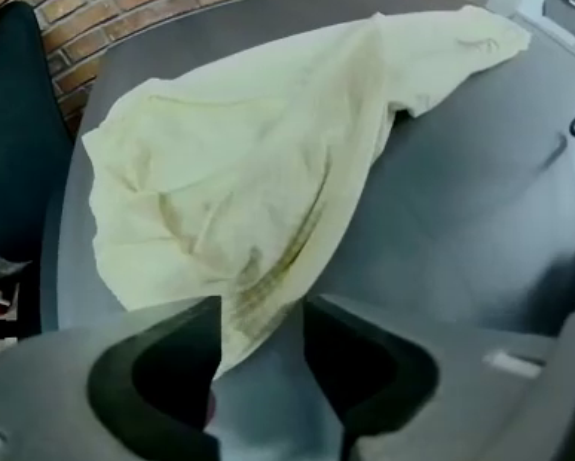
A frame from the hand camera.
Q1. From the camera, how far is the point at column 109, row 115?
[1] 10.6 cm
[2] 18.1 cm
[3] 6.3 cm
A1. [2]

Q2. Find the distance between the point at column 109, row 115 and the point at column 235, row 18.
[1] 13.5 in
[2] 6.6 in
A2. [1]

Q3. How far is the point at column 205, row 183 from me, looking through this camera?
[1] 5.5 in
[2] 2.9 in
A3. [1]

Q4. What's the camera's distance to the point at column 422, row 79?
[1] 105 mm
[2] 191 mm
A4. [2]

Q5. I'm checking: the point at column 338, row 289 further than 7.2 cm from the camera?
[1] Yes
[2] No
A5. [1]

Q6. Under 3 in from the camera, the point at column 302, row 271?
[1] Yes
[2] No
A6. [2]

